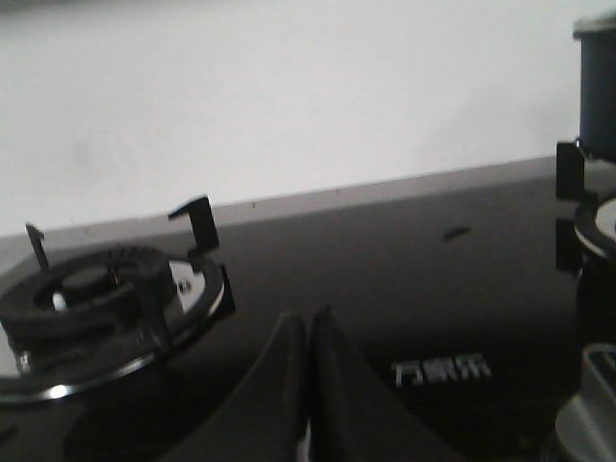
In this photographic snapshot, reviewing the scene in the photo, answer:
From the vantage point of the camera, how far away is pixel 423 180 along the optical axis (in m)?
0.544

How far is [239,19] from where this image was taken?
0.531 m

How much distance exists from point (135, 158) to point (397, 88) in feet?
1.082

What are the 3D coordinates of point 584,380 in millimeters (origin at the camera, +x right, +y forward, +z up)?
(97, 168, -59)

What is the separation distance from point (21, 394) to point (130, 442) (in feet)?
0.273

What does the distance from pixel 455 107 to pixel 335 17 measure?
0.566ft

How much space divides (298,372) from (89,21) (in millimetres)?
555

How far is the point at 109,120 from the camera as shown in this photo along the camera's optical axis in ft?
1.881

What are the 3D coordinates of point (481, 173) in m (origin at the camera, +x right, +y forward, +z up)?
(0.193, 0.530, 0.042)

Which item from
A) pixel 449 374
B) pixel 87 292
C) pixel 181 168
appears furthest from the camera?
pixel 181 168

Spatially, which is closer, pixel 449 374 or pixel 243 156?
pixel 449 374

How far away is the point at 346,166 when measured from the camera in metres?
0.583

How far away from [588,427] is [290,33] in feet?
1.560

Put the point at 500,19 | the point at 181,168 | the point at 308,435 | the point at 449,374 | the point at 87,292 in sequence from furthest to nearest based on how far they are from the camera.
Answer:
the point at 181,168 > the point at 500,19 > the point at 87,292 > the point at 449,374 > the point at 308,435

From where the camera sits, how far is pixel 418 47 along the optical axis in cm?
53.6

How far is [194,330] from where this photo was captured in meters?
0.315

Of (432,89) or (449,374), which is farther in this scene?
(432,89)

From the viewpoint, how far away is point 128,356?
283 mm

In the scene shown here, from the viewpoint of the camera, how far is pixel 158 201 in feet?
2.000

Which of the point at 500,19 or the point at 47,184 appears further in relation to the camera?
the point at 47,184

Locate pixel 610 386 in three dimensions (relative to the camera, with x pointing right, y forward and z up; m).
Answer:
(0.098, 0.154, -0.056)

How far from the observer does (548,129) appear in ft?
1.860
